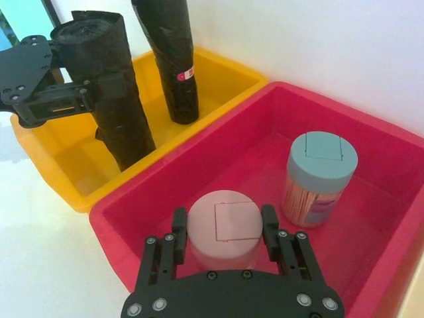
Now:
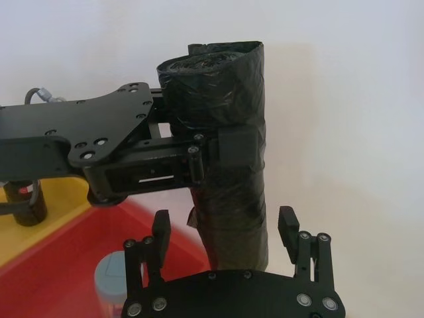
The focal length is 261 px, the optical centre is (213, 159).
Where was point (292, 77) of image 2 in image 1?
out of view
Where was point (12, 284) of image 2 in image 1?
[192, 175]
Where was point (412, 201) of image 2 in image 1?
out of view
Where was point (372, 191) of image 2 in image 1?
out of view
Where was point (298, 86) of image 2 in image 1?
out of view
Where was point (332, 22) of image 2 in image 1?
out of view
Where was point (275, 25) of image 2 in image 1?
out of view
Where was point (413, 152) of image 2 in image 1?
out of view
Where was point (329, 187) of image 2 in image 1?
out of view
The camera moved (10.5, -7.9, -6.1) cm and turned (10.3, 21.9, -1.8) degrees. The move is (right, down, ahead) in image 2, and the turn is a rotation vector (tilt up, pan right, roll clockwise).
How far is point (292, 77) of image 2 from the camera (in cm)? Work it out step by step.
Same point in image 1: out of view, so can't triangulate
Depth by eye ~ 20.2 cm
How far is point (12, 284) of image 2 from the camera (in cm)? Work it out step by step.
Same point in image 1: (192, 175)
Lens distortion: small
With the camera's turn undone = (192, 175) rotated by (-10.3, -21.9, 1.8) degrees = (79, 226)
Parallax in x = 79 - 12 = 67 px
Pixels from centre = 79 - 213 = -134 px
Depth = (focal length * move right - pixels from centre * move ahead) / parallax = (261 * 10.5 - (-134) * (-6.1)) / 67 = (2740.5 - 817.4) / 67 = 1923.1 / 67 = 28.7 cm
